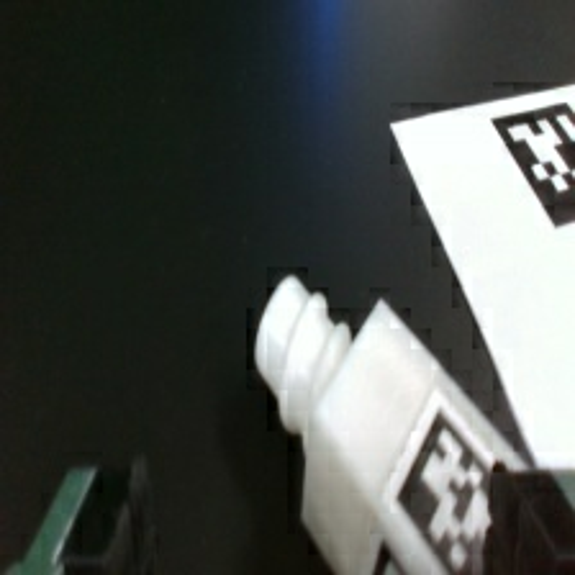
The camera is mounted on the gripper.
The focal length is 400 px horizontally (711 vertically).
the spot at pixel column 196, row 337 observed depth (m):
0.14
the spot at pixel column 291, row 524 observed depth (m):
0.12
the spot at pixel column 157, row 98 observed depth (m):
0.20
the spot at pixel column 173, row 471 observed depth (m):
0.12
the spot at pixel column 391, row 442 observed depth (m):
0.10
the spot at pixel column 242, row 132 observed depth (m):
0.20
